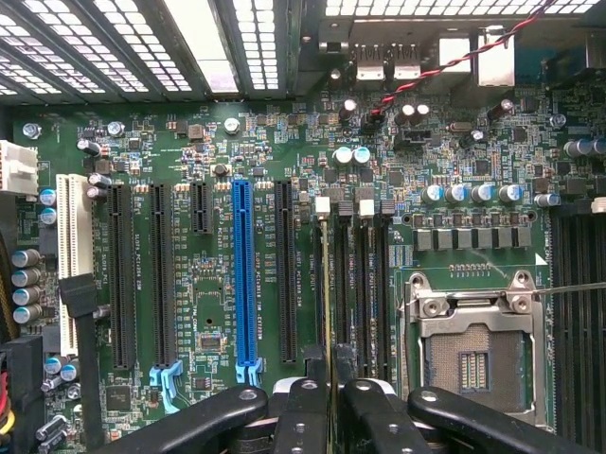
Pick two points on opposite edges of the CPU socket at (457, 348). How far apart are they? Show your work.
True span ≈ 7.6 cm
Opposite edges: (400, 349), (543, 347)
Span in the image = √((543 − 400)² + (349 − 347)²) = 143 px
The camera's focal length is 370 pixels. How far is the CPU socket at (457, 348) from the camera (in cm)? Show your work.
Depth = focal length × true span / span in the image = 370 × 7.6 / 143 = 19.7 cm
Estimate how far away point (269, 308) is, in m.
0.189
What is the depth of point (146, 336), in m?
0.188
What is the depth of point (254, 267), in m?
0.188
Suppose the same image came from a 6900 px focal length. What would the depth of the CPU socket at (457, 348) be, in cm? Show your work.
Depth = focal length × true span / span in the image = 6900 × 7.6 / 143 = 366.7 cm
